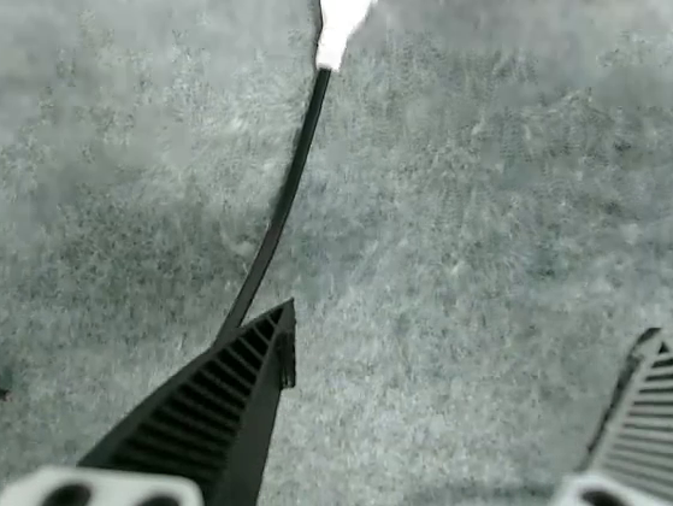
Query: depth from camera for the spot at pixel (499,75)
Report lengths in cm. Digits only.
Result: 21.6
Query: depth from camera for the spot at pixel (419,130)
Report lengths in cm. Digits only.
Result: 21.4
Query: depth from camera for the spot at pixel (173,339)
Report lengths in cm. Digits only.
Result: 20.8
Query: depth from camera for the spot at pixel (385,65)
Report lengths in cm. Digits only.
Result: 22.1
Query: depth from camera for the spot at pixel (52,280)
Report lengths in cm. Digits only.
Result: 21.7
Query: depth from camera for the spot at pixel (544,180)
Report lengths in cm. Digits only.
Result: 20.6
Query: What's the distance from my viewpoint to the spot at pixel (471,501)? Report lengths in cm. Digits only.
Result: 19.1
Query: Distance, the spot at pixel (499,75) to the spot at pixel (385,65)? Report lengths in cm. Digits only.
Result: 4.5
